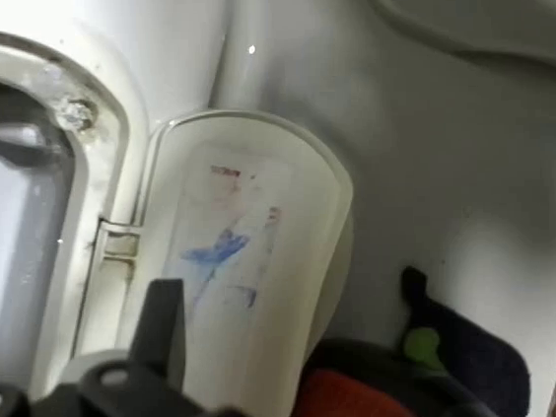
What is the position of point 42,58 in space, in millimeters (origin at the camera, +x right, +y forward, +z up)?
(-74, 226, 47)

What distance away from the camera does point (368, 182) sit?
14.23 inches

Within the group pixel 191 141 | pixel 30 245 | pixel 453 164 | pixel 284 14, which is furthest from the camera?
pixel 453 164

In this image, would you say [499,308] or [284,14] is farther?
[499,308]

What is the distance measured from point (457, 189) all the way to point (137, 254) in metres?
0.214

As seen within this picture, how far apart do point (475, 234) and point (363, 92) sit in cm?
13.5

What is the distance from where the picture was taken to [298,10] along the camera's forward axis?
0.317 metres

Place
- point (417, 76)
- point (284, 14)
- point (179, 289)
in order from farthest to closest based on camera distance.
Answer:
1. point (417, 76)
2. point (284, 14)
3. point (179, 289)

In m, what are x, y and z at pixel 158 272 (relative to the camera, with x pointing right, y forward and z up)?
(-0.043, 0.258, -0.023)

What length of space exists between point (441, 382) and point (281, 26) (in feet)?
0.566

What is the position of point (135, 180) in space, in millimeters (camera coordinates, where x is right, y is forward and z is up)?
(-52, 259, 10)

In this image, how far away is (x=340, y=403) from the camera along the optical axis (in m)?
0.319

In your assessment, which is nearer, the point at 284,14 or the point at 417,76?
the point at 284,14

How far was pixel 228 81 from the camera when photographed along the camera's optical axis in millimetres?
291

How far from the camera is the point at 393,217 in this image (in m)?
0.380

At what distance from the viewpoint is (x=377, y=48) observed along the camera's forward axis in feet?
1.155

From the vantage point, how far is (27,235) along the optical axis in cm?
23.6

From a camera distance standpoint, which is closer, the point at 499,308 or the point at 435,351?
the point at 435,351

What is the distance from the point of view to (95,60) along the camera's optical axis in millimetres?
237

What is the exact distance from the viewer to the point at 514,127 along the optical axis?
445 millimetres

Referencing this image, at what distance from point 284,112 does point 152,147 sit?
7.3 centimetres

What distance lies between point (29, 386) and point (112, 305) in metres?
0.041

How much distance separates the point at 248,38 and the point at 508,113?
208mm
